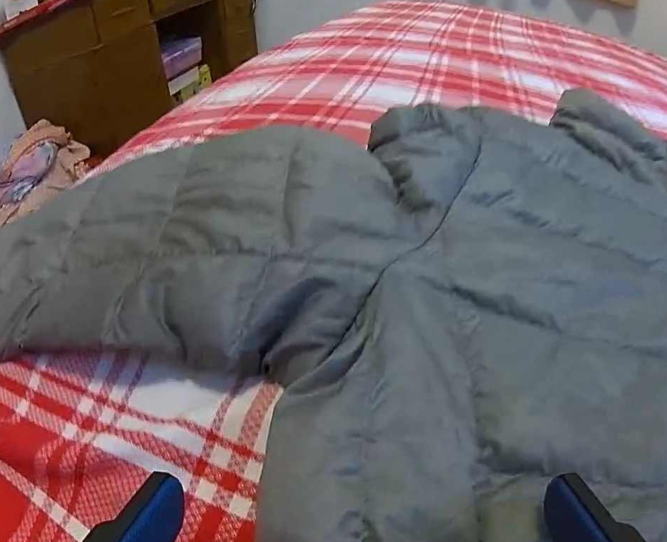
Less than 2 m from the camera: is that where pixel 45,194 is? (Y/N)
Y

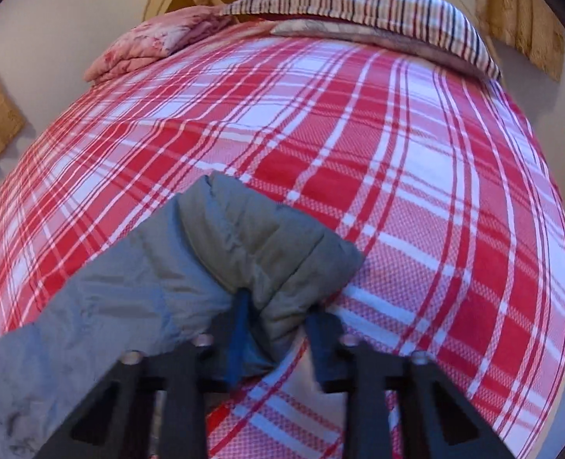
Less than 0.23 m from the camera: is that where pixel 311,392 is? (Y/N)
Y

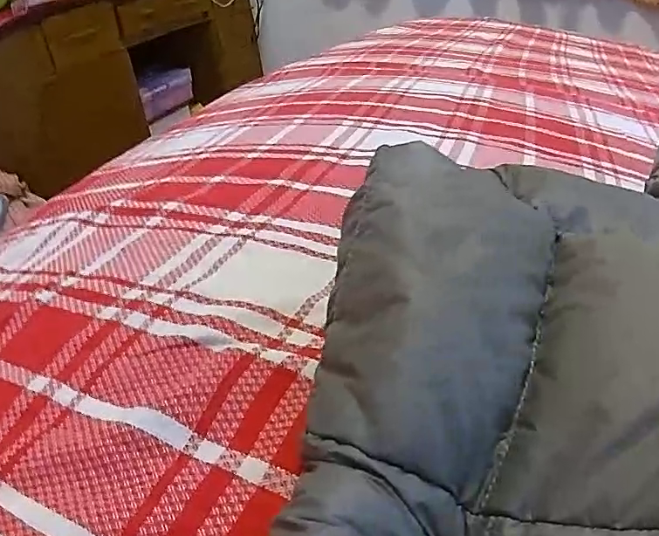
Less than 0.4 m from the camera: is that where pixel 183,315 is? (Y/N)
Y

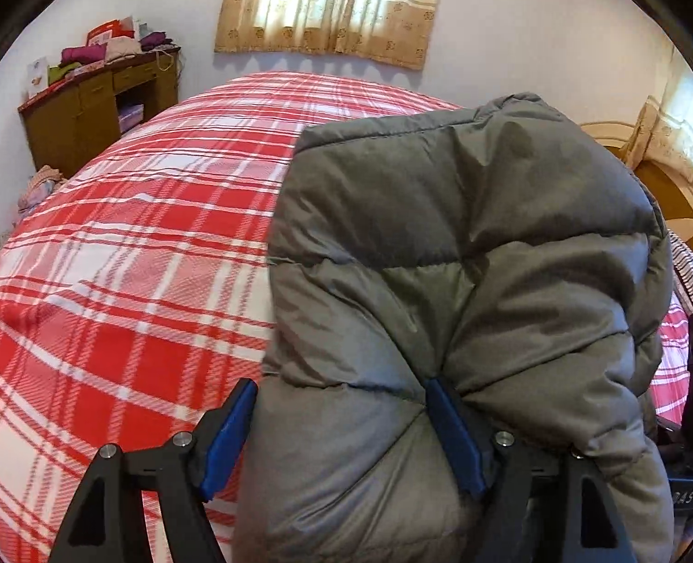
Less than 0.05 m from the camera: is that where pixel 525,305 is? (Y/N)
N

